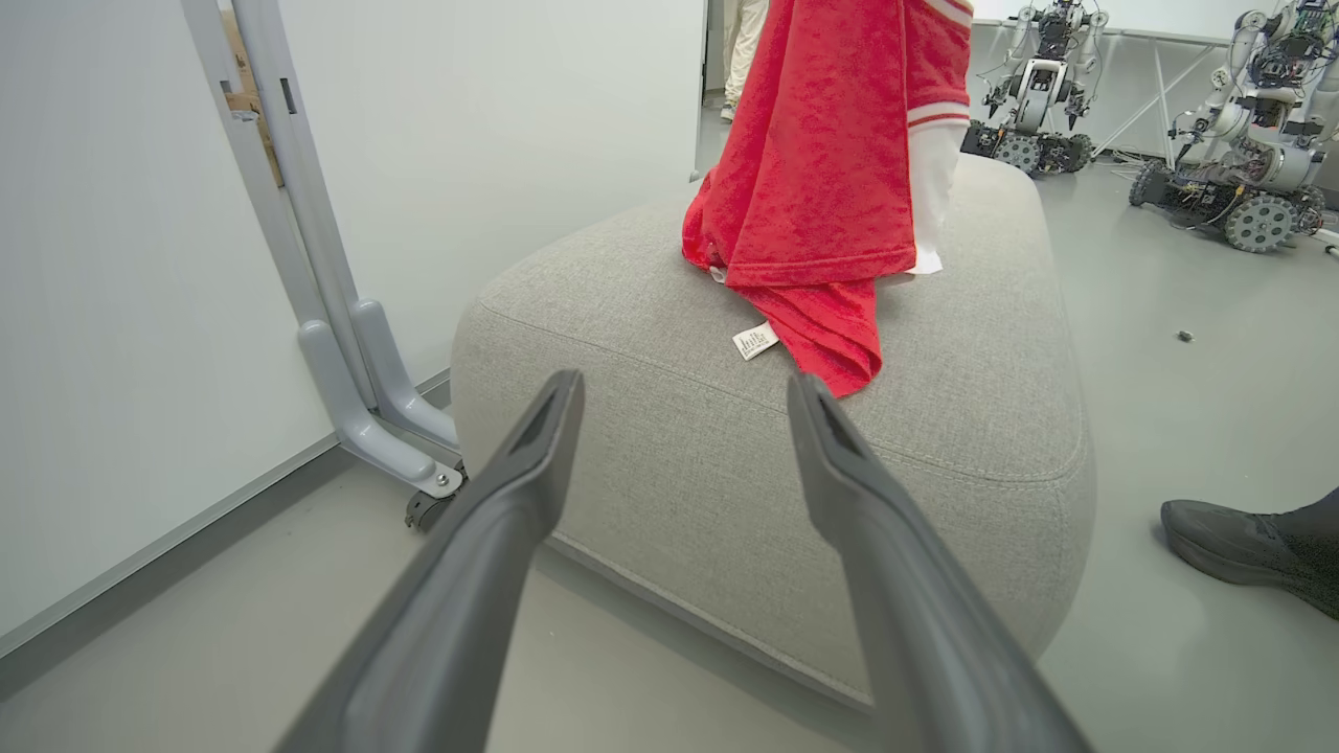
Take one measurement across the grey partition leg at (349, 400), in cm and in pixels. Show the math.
Physical span ≈ 25.0 cm
Edge pixels: (298, 343), (435, 496)
Span in pixels = √((435 − 298)² + (496 − 343)²) = 205 px
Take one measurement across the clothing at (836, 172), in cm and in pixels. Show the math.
Physical span ≈ 16.9 cm
Edge pixels: (730, 130), (945, 216)
Span in pixels = √((945 − 730)² + (216 − 130)²) = 232 px
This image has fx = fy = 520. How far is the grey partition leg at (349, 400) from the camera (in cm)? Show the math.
Distance = focal length × physical span ÷ span in pixels = 520 × 25.0 ÷ 205 = 63.4 cm
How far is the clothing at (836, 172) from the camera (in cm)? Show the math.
Distance = focal length × physical span ÷ span in pixels = 520 × 16.9 ÷ 232 = 37.9 cm
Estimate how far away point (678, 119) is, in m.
1.253
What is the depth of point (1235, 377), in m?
1.053
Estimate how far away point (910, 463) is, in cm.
32.7
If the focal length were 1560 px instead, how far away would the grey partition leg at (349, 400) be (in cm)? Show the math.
Distance = focal length × physical span ÷ span in pixels = 1560 × 25.0 ÷ 205 = 190.2 cm
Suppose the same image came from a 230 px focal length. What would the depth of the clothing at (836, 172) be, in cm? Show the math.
Distance = focal length × physical span ÷ span in pixels = 230 × 16.9 ÷ 232 = 16.8 cm
